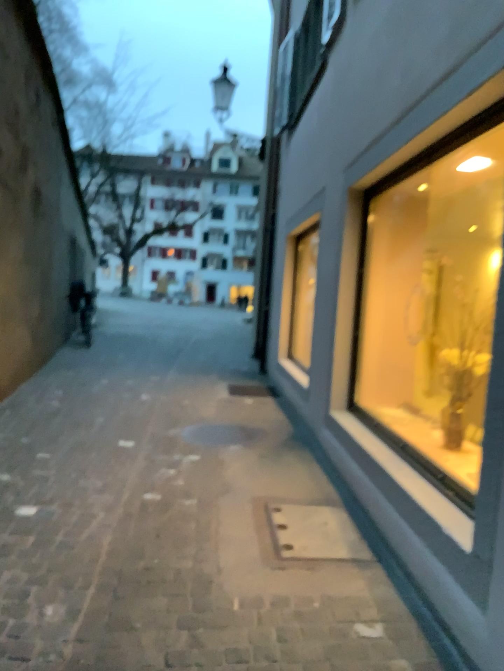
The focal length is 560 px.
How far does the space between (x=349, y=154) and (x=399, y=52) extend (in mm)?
1011

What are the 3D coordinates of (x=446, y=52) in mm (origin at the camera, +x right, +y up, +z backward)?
(823, 1164, -2371)

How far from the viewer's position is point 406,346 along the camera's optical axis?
13.9 ft

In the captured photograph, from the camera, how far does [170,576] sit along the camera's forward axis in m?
2.48

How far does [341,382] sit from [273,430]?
823 mm

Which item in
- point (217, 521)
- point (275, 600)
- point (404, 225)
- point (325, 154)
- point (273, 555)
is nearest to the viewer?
point (275, 600)

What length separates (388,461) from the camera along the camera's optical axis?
9.93 ft

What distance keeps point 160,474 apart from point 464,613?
2.30m

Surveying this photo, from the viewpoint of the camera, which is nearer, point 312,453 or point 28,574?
point 28,574

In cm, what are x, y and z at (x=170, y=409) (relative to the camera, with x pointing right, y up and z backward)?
(-71, -72, -498)

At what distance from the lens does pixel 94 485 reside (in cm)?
349

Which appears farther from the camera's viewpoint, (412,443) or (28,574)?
(412,443)

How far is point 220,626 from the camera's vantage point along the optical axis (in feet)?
7.06

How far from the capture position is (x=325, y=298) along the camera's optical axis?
4.52m

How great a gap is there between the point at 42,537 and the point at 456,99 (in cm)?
274

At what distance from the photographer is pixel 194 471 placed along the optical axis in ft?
12.7

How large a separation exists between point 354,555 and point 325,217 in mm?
2757

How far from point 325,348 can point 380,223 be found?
3.45ft

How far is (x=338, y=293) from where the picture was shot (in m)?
4.30

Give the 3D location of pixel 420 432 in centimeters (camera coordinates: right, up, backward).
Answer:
(95, -59, -318)

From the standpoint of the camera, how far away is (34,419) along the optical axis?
14.3 ft

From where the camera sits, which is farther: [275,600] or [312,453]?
[312,453]

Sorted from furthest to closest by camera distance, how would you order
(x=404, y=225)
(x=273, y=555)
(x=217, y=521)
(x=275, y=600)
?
(x=404, y=225) > (x=217, y=521) > (x=273, y=555) > (x=275, y=600)
